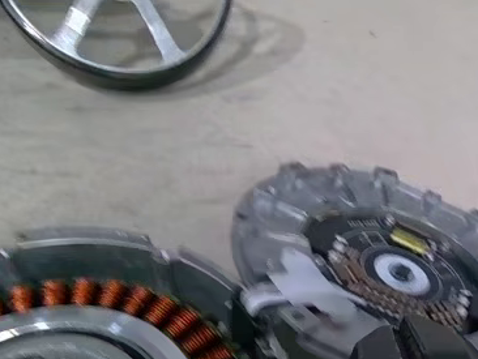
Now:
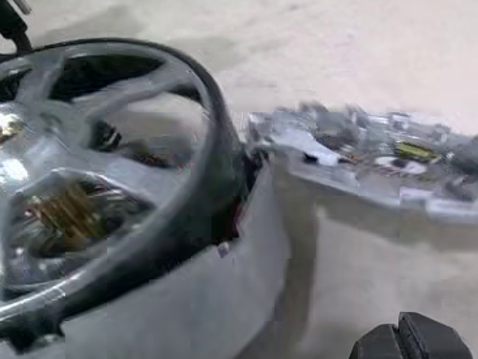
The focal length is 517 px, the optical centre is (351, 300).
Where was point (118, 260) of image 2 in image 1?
moved
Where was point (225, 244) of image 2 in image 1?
moved
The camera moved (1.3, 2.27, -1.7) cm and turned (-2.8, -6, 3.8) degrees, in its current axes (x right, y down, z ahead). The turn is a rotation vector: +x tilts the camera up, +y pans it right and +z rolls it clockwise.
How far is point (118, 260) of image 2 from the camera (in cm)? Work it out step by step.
Same point in image 1: it moved, so can't triangulate
Depth ≈ 9.1 cm
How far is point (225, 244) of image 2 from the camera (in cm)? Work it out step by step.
Same point in image 1: it moved, so can't triangulate
Depth ≈ 9.9 cm
